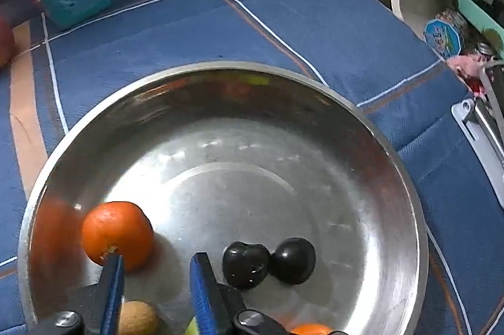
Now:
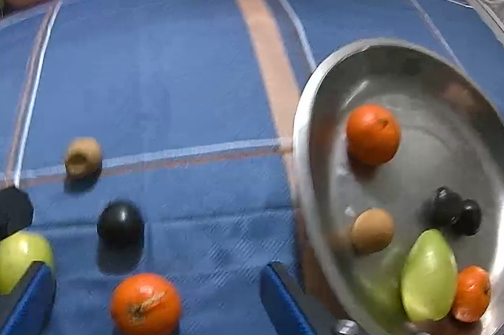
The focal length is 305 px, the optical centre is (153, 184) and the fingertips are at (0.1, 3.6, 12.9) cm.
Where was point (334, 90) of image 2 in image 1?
[73, 180]
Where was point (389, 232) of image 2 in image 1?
[143, 326]
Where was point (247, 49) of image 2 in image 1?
[11, 154]
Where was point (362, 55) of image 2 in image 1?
[99, 122]
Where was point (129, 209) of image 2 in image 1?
out of view
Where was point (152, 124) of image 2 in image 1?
out of view
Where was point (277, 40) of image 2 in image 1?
[37, 132]
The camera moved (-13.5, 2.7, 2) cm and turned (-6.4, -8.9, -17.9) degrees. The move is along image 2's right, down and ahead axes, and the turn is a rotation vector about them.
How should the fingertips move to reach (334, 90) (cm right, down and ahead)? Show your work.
Match in image 1: (73, 180)
Lens distortion: too large to triangulate
Depth by eye ≈ 17.0 cm
Right of the camera ≈ 12.0 cm
Down from the camera ≈ -6.2 cm
From the fingertips = (right, down, depth) - fingertips = (12.0, -6.2, 17.0) - (0.1, 3.6, 12.9) = (11.9, -9.8, 4.1) cm
Is that point where the fingertips would close? no
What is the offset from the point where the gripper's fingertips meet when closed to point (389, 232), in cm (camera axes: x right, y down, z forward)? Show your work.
Match in image 1: (143, 326)
Lens distortion: too large to triangulate
Depth by eye ≈ 13.0 cm
Right of the camera ≈ 13.0 cm
Down from the camera ≈ 2.7 cm
From the fingertips = (right, down, depth) - fingertips = (13.0, 2.7, 13.0) - (0.1, 3.6, 12.9) = (12.9, -0.9, 0.1) cm
Is that point where the fingertips would close? no
